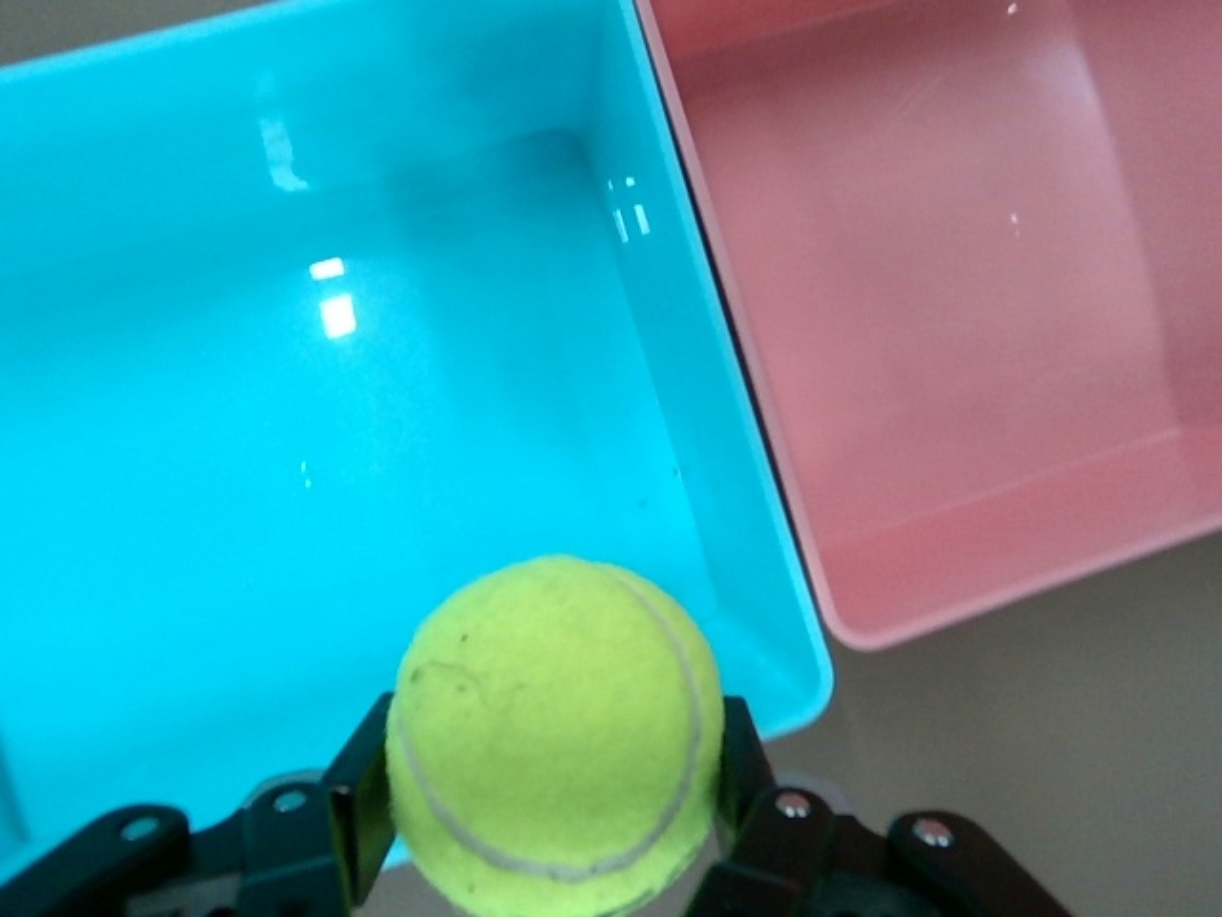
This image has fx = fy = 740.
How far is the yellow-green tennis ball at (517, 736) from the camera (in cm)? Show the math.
Physical size ≈ 5.9 cm
Edge pixels: (388, 736), (720, 736)
Apparent size = 720 − 388 = 332 px
Depth = focal length × physical size / apparent size = 740 × 5.9 / 332 = 13.2 cm
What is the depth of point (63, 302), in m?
0.30
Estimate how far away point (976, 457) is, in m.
0.33
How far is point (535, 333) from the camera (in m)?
0.31
